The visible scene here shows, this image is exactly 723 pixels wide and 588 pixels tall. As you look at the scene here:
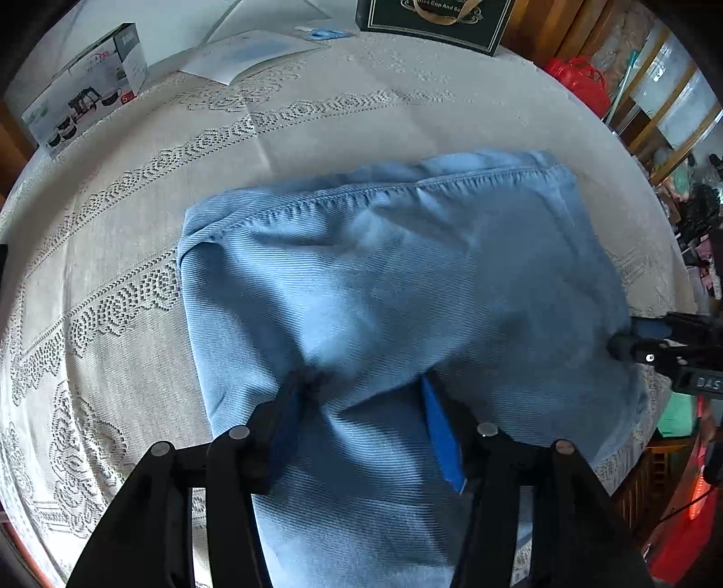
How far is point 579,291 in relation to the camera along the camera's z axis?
0.498 feet

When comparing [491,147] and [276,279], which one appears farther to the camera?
[491,147]

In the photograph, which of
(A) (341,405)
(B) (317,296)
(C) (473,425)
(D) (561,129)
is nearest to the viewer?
(C) (473,425)

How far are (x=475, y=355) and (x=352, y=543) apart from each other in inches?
4.09

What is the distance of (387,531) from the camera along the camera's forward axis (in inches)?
3.34

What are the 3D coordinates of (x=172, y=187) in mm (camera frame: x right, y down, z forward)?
(-158, -100, 181)

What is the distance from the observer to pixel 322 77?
24.7 cm

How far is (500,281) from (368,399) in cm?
9.7

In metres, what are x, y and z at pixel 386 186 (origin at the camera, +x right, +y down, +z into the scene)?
(0.016, -0.073, 0.158)

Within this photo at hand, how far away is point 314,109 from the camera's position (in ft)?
0.727

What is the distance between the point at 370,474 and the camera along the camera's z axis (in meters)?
0.101

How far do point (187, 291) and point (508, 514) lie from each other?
0.172m

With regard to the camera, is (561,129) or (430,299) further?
(561,129)

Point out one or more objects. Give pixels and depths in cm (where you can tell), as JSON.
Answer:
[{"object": "lace-covered bench", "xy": [316, 121]}, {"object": "folded blue garment", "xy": [384, 289], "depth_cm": 13.3}, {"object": "green box", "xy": [433, 20]}]

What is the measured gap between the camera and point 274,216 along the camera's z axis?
0.482 feet

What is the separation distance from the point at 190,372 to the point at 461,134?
1.008ft

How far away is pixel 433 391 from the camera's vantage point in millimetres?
106

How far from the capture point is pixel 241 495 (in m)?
0.052
